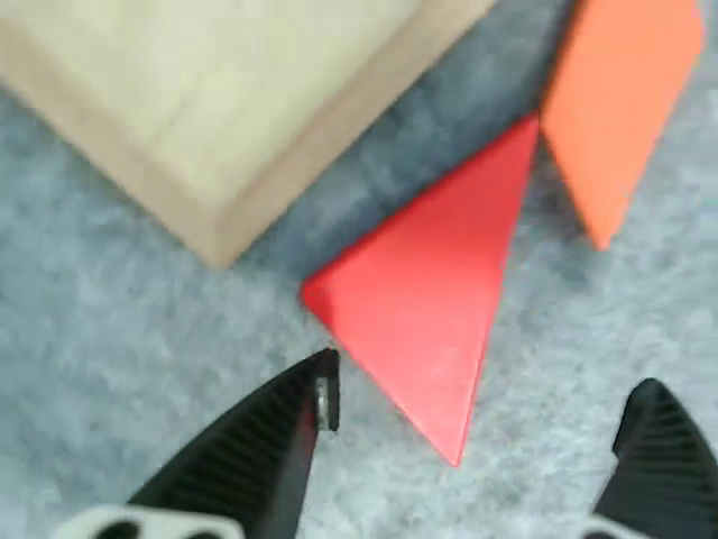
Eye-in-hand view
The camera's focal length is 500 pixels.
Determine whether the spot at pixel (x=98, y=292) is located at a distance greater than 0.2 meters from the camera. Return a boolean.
False
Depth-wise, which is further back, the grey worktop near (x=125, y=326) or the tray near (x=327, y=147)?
The grey worktop, by depth.
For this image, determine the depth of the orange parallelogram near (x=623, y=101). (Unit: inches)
That's 4.3 inches.
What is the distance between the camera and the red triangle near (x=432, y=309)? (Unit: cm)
The depth is 12.4 centimeters.
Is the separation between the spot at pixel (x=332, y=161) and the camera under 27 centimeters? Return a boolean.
True
